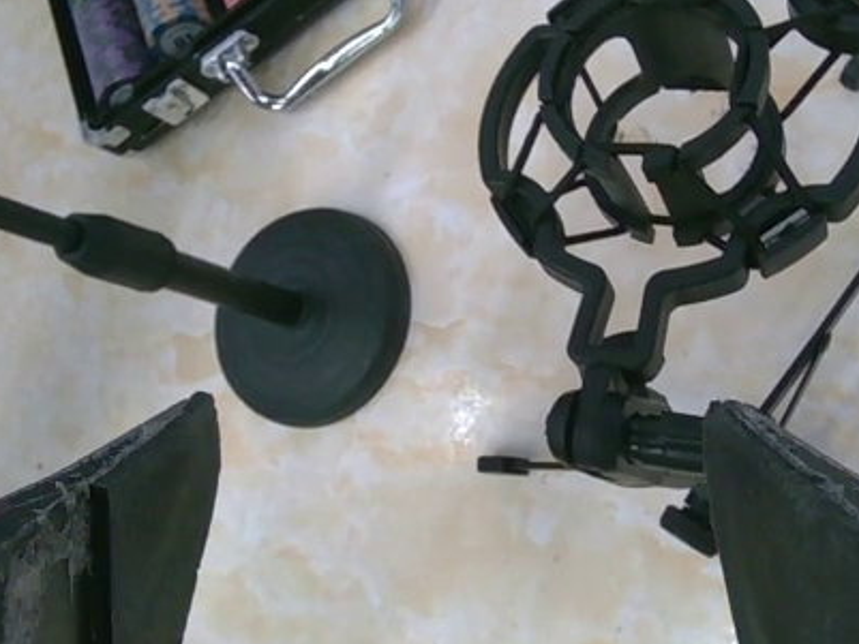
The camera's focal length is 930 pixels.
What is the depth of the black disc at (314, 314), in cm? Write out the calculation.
True size ≈ 10.7 cm
Edges: (280, 423), (347, 213)
Apparent size = √((347 − 280)² + (423 − 213)²) = 220 px
Depth = focal length × true size ÷ apparent size = 930 × 10.7 ÷ 220 = 45.2 cm
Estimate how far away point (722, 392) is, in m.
0.37
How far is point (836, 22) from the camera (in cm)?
21.2
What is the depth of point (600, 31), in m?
0.22
